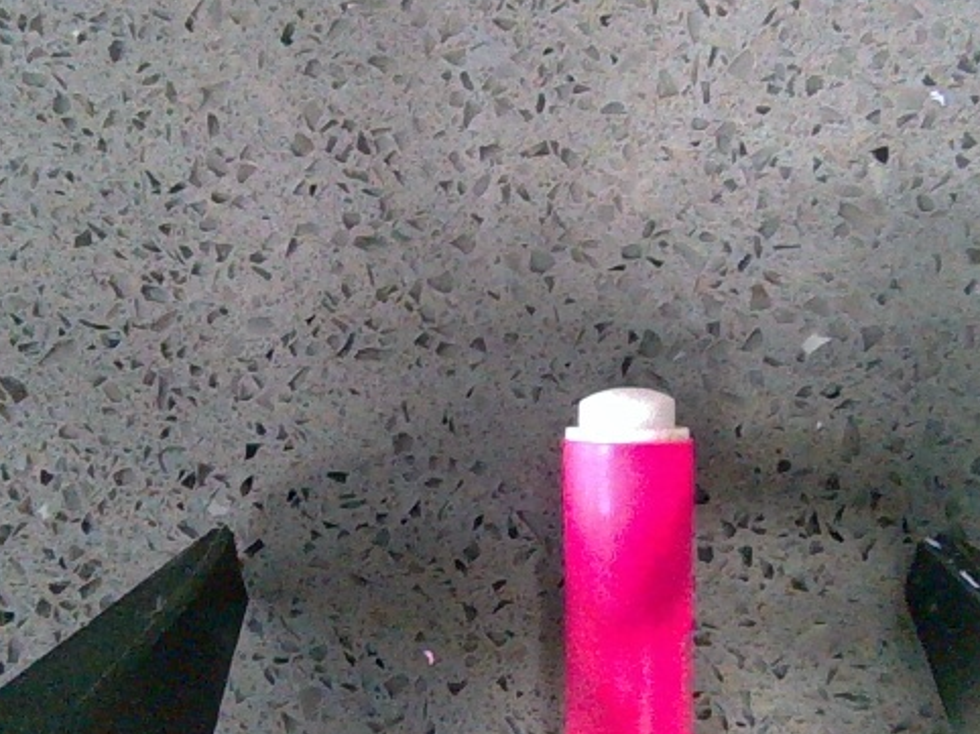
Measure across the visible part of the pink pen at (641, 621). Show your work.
Physical span ≈ 1.4 cm
Edges: (566, 621), (692, 621)
Span in pixels = 692 - 566 = 126 px
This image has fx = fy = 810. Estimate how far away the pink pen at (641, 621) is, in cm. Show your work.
Depth = focal length × physical span / span in pixels = 810 × 1.4 / 126 = 9.0 cm
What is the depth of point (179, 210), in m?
0.10
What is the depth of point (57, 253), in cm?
10.6
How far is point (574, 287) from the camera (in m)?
0.10
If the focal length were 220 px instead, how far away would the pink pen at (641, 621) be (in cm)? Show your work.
Depth = focal length × physical span / span in pixels = 220 × 1.4 / 126 = 2.4 cm
